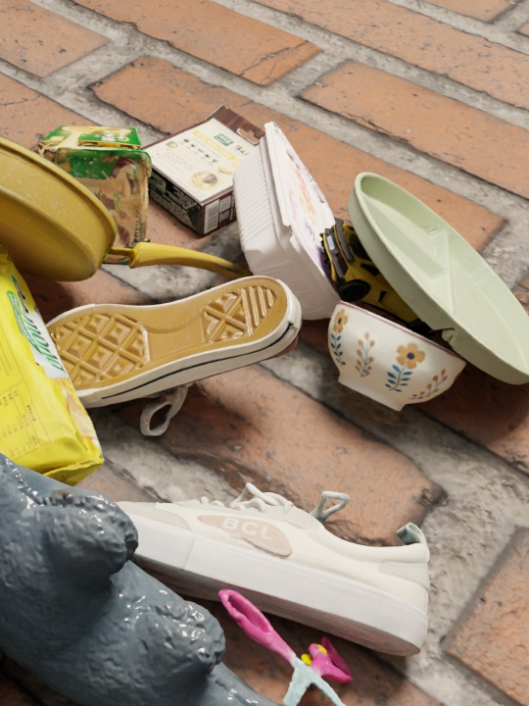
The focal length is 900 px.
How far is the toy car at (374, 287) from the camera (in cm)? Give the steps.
Opposite edges: (337, 219), (431, 338)
Real span across the view ≈ 13.2 cm
Apparent span = sqrt((431 - 337)^2 + (338 - 219)^2) = 152 px
Distance from the camera = focal length * real span / apparent span = 900 * 13.2 / 152 = 78.2 cm
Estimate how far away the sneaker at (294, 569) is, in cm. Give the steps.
Opposite edges: (118, 502), (428, 595)
Real span across the view ≈ 22.1 cm
Apparent span = sqrt((428 - 118)^2 + (595 - 502)^2) = 324 px
Distance from the camera = focal length * real span / apparent span = 900 * 22.1 / 324 = 61.4 cm
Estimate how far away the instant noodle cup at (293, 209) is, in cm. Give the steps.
Opposite edges: (276, 125), (303, 318)
Real span across the view ≈ 17.8 cm
Apparent span = sqrt((303 - 276)^2 + (318 - 125)^2) = 195 px
Distance from the camera = focal length * real span / apparent span = 900 * 17.8 / 195 = 82.2 cm
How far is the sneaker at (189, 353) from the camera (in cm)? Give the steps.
Opposite edges: (60, 361), (301, 319)
Real span across the view ≈ 19.8 cm
Apparent span = sqrt((301 - 60)^2 + (361 - 319)^2) = 245 px
Distance from the camera = focal length * real span / apparent span = 900 * 19.8 / 245 = 72.7 cm
